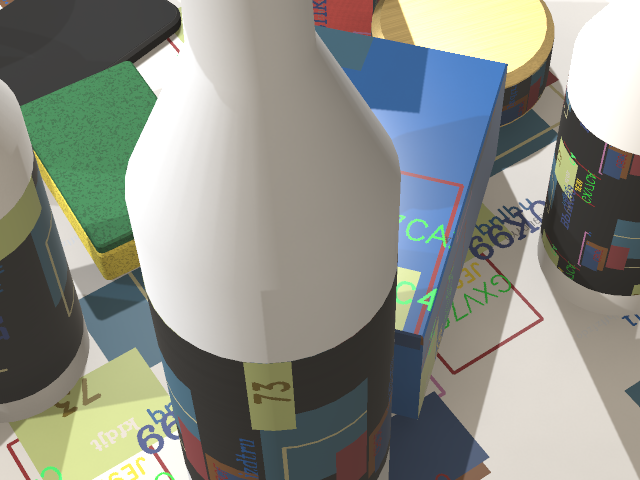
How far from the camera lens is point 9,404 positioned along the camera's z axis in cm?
52.0

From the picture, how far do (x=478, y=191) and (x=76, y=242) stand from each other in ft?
0.583

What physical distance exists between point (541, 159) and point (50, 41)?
0.803ft

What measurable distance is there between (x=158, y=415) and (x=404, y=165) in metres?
0.141

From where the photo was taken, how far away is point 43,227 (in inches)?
18.55

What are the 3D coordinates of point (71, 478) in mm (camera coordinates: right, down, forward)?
(-97, 93, 515)

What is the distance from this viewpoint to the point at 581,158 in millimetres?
494

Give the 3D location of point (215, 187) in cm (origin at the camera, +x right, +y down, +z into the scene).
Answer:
(-2.6, -1.3, 32.7)

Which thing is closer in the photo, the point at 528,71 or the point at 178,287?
the point at 178,287

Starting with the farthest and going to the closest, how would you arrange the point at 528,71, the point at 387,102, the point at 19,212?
the point at 528,71
the point at 387,102
the point at 19,212

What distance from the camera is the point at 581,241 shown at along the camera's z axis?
1.724 feet

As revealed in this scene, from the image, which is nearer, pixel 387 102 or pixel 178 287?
pixel 178 287

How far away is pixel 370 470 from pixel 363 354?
0.266 feet

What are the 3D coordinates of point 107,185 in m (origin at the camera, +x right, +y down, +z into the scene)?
(-0.091, -0.023, 0.568)

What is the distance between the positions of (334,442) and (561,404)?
0.479 ft

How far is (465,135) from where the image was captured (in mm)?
535

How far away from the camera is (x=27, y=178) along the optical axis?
1.473 feet

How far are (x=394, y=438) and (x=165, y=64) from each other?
232 millimetres

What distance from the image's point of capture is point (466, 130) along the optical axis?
1.759 feet

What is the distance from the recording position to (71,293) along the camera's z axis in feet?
1.691

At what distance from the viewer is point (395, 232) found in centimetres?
36.6

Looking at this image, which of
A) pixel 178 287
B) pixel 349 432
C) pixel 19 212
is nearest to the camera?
pixel 178 287

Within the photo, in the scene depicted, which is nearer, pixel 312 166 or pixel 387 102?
pixel 312 166
